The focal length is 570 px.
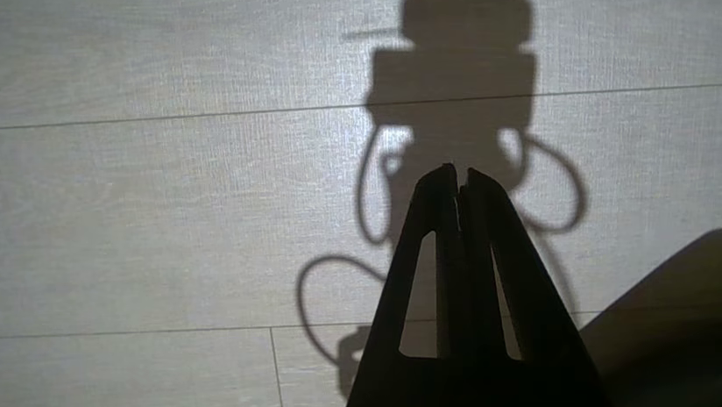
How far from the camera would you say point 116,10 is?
0.480 meters

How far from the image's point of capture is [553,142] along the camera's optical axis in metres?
0.469

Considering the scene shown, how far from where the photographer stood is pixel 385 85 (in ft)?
1.549

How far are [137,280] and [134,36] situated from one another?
0.217 m

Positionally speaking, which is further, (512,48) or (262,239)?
(262,239)

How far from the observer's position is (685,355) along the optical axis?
0.498 m

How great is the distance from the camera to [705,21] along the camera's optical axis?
16.97 inches

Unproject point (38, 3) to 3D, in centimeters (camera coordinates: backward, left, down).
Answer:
(-48.6, 26.0, -16.2)

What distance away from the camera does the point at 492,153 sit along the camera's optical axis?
1.565 feet

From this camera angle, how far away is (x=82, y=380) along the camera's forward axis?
1.903 ft

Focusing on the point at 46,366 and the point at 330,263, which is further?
the point at 46,366

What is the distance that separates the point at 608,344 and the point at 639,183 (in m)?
0.154

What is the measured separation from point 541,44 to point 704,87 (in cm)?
13.9

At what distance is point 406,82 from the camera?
18.48 inches

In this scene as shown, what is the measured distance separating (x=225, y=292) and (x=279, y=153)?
142 millimetres

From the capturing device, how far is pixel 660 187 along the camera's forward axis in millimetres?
469

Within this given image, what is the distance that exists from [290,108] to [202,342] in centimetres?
24.0

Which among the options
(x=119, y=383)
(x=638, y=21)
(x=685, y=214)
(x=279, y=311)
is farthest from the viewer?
(x=119, y=383)

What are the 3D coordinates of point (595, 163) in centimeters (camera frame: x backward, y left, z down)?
(-46.9, -19.9, -3.4)

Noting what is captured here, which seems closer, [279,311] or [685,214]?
[685,214]

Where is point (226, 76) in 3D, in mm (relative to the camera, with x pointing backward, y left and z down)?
(-484, 110, -105)

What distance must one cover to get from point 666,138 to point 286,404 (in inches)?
16.76

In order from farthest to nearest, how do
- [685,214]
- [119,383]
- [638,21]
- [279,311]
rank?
[119,383] > [279,311] > [685,214] > [638,21]
